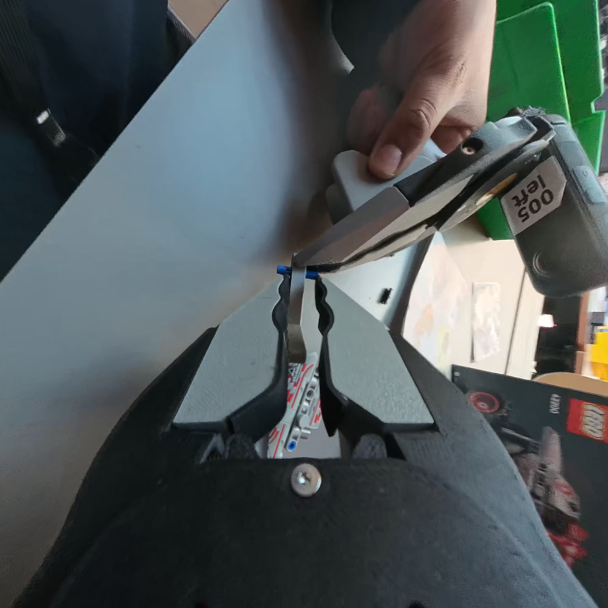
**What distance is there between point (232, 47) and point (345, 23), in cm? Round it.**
9 cm.

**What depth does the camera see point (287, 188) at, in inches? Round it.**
7 in.

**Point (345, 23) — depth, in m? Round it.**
0.17 m.

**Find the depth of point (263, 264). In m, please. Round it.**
0.16 m.

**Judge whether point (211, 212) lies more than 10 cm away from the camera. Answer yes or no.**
Yes.

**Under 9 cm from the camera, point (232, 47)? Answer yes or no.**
No.

